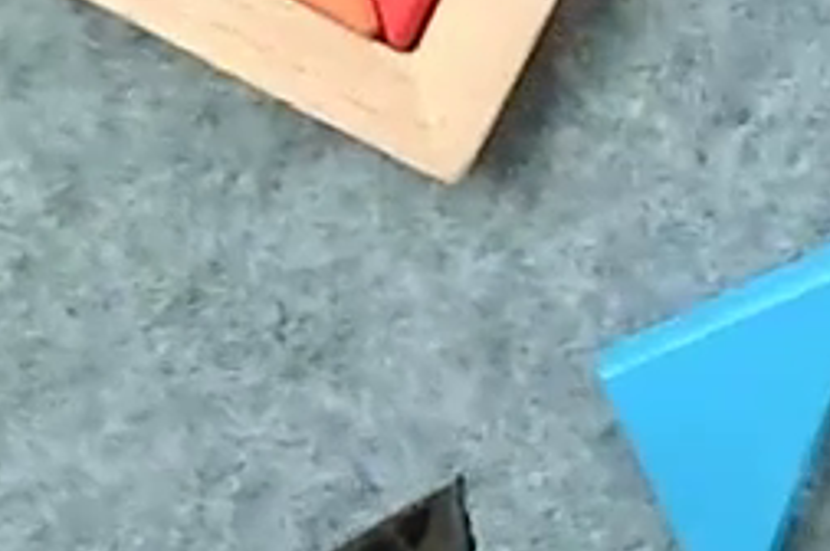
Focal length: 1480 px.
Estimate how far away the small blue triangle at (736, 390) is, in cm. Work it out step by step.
True size ≈ 2.3 cm
Edge pixels: (619, 340), (827, 429)
Apparent size = √((827 - 619)² + (429 - 340)²) = 226 px
Distance = focal length × true size / apparent size = 1480 × 2.3 / 226 = 15.1 cm
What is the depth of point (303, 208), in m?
0.157
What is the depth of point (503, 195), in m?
0.155
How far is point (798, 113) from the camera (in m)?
0.150
